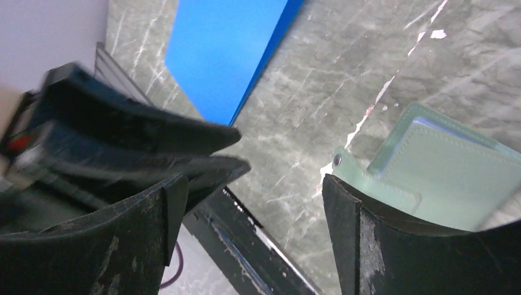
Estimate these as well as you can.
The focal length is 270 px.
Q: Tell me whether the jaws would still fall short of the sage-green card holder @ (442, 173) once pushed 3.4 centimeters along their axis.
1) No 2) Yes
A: 1
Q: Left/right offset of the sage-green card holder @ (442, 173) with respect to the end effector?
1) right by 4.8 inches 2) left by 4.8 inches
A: 1
